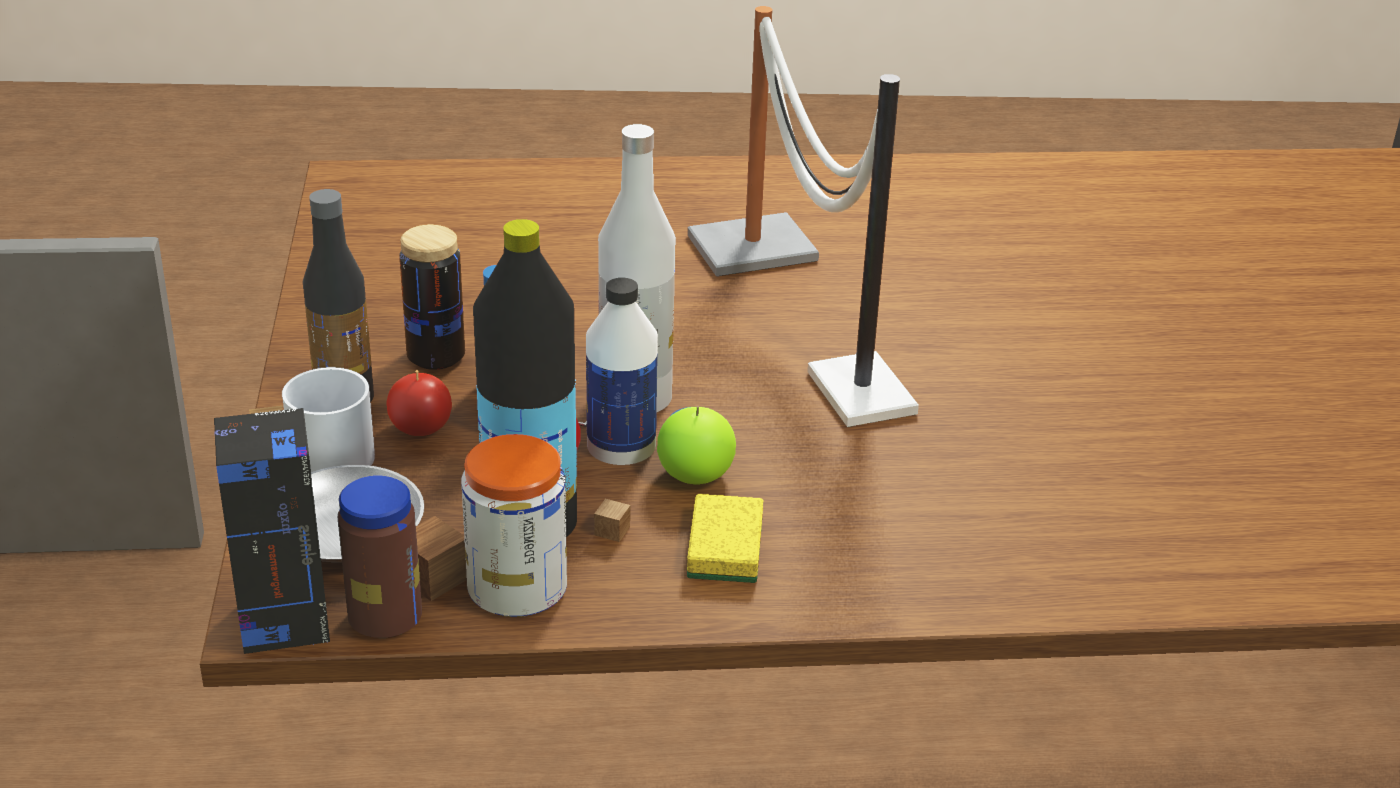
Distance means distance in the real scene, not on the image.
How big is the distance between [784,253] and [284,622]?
82.0 centimetres

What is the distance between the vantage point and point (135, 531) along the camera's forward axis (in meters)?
3.053

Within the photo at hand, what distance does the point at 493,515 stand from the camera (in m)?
1.536

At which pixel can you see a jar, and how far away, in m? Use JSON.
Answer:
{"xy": [379, 556], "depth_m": 1.518}

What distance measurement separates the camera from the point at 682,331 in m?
2.008

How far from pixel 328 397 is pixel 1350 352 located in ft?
3.616

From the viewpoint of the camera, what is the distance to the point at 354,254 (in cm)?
213.1

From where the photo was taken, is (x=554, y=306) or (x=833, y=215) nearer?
(x=554, y=306)

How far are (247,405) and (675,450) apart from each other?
1.903 metres

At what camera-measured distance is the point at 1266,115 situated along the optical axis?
4.660m

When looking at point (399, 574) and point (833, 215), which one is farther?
point (833, 215)

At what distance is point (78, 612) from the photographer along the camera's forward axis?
2.941 metres

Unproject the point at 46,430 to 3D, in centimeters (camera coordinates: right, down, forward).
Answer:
(-104.8, 5.9, 292.9)

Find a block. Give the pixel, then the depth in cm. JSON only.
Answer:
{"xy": [440, 557], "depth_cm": 160.3}

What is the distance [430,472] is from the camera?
5.832 ft

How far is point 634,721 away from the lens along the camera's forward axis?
2.767 metres

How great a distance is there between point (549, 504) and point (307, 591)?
0.215 meters

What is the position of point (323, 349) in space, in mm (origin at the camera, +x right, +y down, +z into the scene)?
(-375, -44, 1819)

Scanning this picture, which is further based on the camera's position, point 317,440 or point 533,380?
point 317,440
